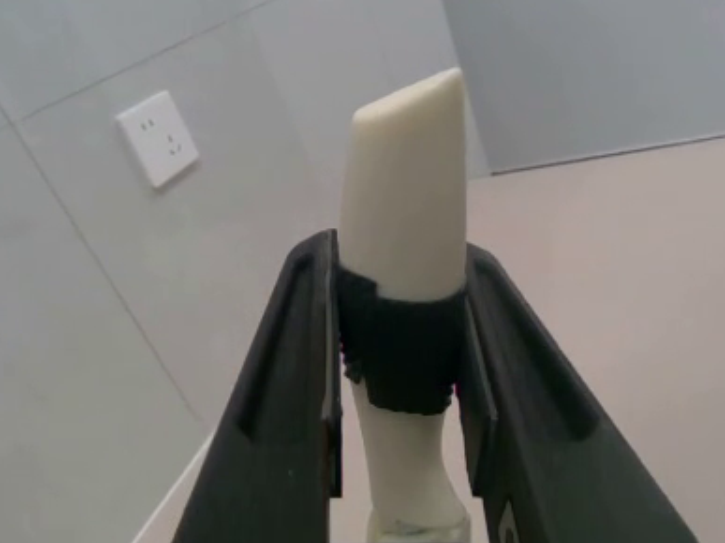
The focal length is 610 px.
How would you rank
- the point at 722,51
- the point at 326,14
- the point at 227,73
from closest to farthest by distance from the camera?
the point at 227,73
the point at 326,14
the point at 722,51

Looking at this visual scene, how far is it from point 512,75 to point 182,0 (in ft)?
5.085

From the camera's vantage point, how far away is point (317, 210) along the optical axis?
3.297 feet

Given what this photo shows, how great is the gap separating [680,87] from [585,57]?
33.2 cm

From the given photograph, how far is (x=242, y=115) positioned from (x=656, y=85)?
1.695m

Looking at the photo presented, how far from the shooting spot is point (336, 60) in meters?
1.081

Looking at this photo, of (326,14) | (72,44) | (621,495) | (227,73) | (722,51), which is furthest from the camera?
(722,51)

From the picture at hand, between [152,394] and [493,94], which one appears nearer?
[152,394]

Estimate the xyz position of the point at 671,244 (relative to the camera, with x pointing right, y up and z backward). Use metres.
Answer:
(0.414, 0.036, -0.820)

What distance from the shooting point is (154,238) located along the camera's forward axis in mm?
698

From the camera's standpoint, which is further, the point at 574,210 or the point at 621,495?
the point at 574,210

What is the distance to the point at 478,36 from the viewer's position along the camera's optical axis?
203.5 cm

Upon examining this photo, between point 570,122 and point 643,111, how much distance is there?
23.6cm

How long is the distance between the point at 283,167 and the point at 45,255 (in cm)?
42.1

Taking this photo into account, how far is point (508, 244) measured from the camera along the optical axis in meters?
0.922

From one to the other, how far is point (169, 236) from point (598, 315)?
0.522m

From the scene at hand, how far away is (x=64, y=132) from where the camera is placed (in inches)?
23.75

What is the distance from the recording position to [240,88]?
2.791 feet

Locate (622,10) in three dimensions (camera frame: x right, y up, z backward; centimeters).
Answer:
(81.1, 81.0, -191.9)

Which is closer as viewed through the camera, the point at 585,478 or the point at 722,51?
the point at 585,478

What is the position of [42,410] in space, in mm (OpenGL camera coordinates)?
(-301, -132, -563)

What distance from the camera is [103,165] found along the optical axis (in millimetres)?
643

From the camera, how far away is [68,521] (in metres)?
0.579
